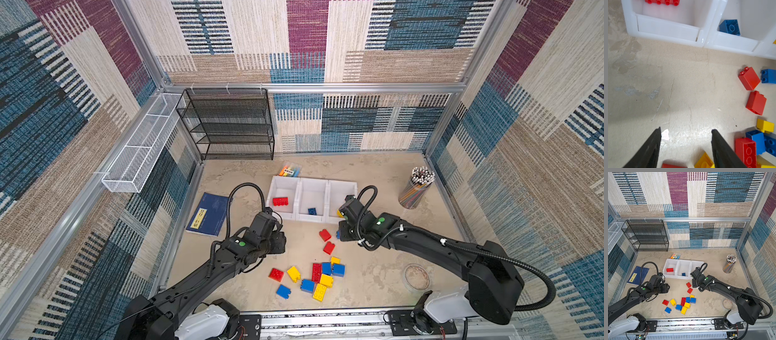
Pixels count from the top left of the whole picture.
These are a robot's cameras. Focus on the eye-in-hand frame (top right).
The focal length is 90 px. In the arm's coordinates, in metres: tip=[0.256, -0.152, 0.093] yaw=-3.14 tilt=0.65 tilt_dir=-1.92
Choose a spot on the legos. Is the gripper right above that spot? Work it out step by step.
Legos: pixel (748, 79)
Spot straight below the gripper: (674, 117)
Gap right in the image: about 0.159 m
Gap up in the image: about 0.070 m
Image right, in the arm's axes = (cos(yaw), sin(yaw)) = (cos(-3.14), sin(-3.14)) = (-1.000, -0.002)
Image up, in the arm's axes = (-sin(yaw), cos(yaw)) = (0.002, -1.000)
Move = gap right * image right + gap up * image up = 0.159 * (-1.000, -0.002) + 0.070 * (0.002, -1.000) = (-0.159, -0.070) m
Target = tip + move = (0.256, -0.152) + (-0.159, -0.070) = (0.097, -0.222) m
Length of the move = sqrt((-0.159)^2 + (-0.070)^2) = 0.174 m
Lined up (within 0.02 m)? 0.174 >= 0.02, so no
